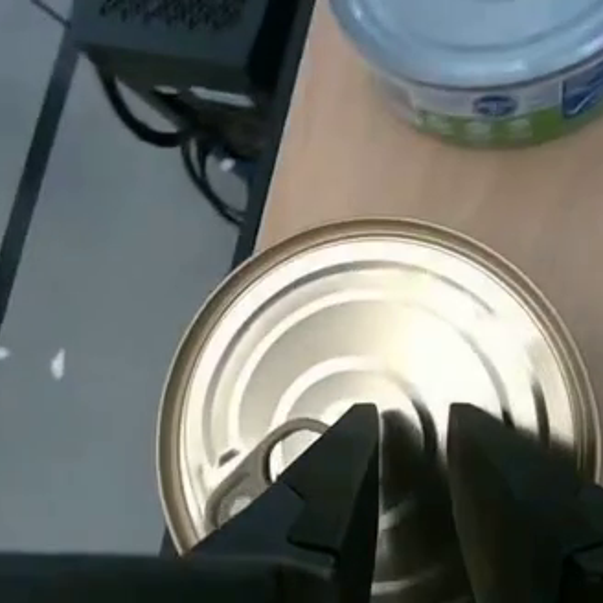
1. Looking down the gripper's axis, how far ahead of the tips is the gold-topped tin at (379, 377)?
It's 8 millimetres.
